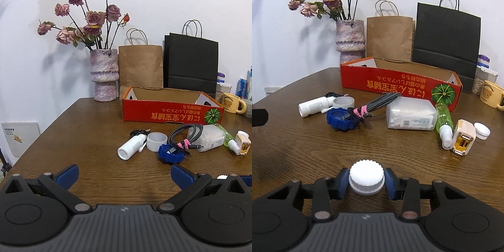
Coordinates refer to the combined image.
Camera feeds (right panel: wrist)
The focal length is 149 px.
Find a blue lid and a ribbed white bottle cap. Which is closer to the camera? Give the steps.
Blue lid: pixel (340, 119), depth ≈ 25.3 cm
Ribbed white bottle cap: pixel (366, 177), depth ≈ 14.0 cm
Comparison: 14.0 < 25.3
Closer to the camera: ribbed white bottle cap
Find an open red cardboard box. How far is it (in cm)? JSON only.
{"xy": [398, 82], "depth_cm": 34.8}
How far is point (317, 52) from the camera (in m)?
0.737
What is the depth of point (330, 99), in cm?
30.7
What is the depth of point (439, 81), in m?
0.299
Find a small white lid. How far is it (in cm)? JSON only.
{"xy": [482, 131], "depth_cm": 23.5}
